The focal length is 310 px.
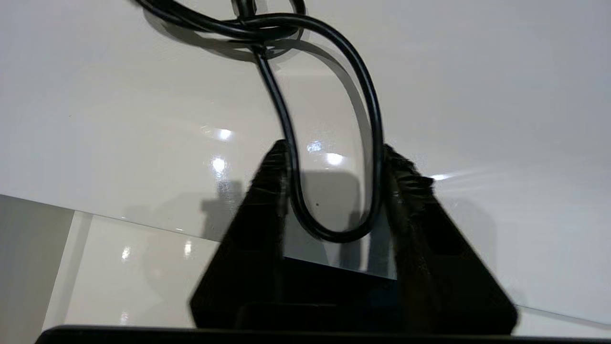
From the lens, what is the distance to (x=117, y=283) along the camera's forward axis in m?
0.240

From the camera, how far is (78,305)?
24.1 centimetres

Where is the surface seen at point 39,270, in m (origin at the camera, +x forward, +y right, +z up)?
(0.229, -0.202, -0.073)

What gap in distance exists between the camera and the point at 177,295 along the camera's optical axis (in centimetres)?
23.8

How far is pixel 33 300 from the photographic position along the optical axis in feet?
0.749

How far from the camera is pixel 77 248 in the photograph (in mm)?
243

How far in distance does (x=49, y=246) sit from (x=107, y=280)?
4.9cm

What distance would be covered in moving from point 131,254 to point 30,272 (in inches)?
2.66

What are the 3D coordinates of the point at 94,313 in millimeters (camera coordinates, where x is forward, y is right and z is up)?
(239, -168, -111)

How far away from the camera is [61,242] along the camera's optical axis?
0.240 meters

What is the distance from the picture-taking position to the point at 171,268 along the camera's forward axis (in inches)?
9.44

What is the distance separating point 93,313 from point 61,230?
0.070 m

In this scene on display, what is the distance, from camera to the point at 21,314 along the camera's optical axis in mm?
222

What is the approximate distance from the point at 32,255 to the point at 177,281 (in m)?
0.105

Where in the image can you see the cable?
[370, 120]
